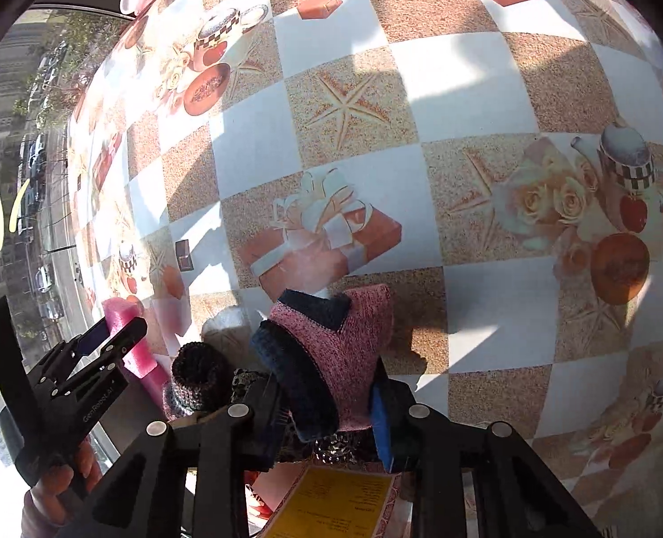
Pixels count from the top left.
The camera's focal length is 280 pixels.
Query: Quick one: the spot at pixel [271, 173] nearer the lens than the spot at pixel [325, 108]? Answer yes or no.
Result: no
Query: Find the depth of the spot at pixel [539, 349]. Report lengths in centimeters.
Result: 11.7 centimeters
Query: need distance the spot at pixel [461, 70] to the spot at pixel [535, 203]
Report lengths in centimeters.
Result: 7.7 centimeters
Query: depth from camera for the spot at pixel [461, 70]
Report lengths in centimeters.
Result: 10.3 centimeters
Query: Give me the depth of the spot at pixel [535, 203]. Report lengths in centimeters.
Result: 10.6 centimeters
